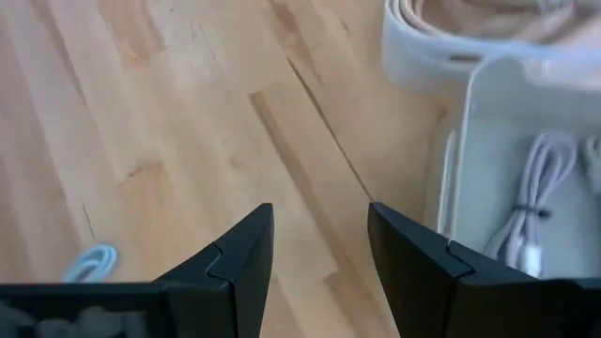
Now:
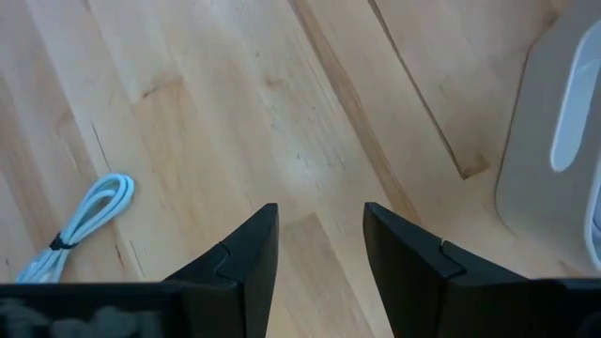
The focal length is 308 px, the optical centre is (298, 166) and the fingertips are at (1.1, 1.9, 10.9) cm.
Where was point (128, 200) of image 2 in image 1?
[110, 268]
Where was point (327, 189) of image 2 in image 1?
[280, 251]
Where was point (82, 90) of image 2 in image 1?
[74, 171]
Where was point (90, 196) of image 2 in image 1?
[76, 266]
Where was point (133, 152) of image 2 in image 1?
[118, 225]
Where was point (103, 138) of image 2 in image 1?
[91, 212]
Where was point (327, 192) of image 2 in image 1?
[280, 253]
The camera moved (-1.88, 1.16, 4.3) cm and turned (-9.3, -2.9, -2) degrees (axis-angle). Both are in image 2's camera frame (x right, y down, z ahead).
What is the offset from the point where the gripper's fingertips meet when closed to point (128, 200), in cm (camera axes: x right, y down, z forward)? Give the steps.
Match in image 1: (110, 268)
Lens distortion: small
With the camera's turn undone = (110, 268) rotated by (9.3, 2.9, 2) degrees = (135, 207)
Shift in x = 135 - 128 = 7 px, too small to triangulate
Depth ~ 20.7 cm
Right of the camera ~ -11.6 cm
Down from the camera ~ 2.3 cm
Offset = (right, down, depth) - fingertips = (-11.6, 2.3, 20.7) - (1.1, 1.9, 10.9) = (-12.7, 0.4, 9.8) cm
Between the fingers? no
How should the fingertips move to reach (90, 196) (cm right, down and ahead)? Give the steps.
Match in image 1: (76, 266)
Lens distortion: small, but the shift is too small to rely on once the turn is undone
Depth ~ 20.7 cm
Right of the camera ~ -14.2 cm
Down from the camera ~ 2.0 cm
Offset = (right, down, depth) - fingertips = (-14.2, 2.0, 20.7) - (1.1, 1.9, 10.9) = (-15.3, 0.1, 9.8) cm
Between the fingers? no
